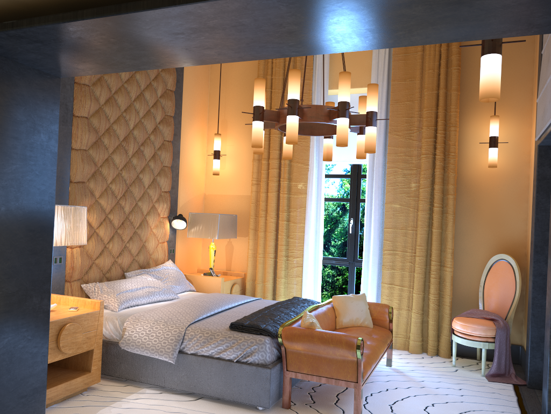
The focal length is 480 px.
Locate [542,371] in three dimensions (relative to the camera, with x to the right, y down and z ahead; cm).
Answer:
(235, 136, 421)

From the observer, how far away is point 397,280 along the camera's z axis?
17.6ft

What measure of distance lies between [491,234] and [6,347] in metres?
4.60

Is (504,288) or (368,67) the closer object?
(504,288)

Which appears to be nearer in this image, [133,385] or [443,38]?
[443,38]

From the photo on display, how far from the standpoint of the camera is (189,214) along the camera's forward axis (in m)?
5.74

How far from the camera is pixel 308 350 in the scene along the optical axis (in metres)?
3.43

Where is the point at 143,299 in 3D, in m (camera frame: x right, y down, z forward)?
(-1.22, 0.77, 4.42)

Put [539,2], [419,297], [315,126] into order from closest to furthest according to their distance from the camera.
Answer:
[539,2] < [315,126] < [419,297]

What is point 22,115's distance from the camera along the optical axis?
2.37 meters

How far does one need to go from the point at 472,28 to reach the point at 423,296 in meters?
3.92

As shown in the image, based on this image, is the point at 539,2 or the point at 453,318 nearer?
the point at 539,2

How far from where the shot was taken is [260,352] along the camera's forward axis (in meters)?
3.45

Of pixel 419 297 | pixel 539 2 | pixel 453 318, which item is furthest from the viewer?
pixel 419 297

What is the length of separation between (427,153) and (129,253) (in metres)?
3.33

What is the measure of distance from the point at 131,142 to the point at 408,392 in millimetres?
3524

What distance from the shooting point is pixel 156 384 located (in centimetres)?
374

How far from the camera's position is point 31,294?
247 cm

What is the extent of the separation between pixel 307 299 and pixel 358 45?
130 inches

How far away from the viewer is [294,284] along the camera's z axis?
580 centimetres

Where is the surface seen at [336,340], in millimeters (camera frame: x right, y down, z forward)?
(423, 860, 3332)

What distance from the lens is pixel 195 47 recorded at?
79.6 inches

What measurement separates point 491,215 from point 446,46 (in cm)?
189
